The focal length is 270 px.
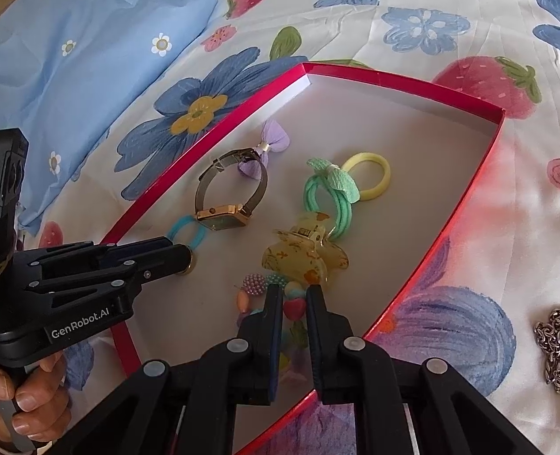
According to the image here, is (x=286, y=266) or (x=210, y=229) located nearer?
(x=286, y=266)

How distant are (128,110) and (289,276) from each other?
484mm

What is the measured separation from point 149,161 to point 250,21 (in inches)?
12.77

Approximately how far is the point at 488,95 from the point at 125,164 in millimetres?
433

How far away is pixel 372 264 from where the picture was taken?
5.55 inches

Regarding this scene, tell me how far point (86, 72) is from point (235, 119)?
1.409 feet

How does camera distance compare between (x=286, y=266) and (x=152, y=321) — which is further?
(x=152, y=321)

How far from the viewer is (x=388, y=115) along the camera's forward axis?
19.8 cm

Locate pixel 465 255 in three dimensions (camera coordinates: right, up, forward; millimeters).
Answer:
(98, -15, 121)

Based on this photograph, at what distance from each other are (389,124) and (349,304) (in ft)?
0.472

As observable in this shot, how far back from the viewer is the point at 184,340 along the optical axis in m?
0.159

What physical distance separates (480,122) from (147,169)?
1.131ft

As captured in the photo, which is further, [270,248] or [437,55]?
[437,55]

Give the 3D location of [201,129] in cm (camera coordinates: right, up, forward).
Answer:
(-9.2, 11.4, 29.5)

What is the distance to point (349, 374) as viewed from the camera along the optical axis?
67mm

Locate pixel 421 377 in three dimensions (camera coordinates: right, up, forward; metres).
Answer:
(0.039, -0.042, 0.060)

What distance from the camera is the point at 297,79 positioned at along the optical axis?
0.864 ft

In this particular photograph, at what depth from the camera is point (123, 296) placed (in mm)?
111

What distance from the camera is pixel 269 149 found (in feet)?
0.700

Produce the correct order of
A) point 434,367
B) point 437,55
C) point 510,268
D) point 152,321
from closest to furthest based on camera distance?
point 434,367
point 510,268
point 152,321
point 437,55

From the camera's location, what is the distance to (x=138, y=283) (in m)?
0.140

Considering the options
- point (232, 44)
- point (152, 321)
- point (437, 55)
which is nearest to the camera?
point (152, 321)

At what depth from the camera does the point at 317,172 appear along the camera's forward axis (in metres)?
0.165
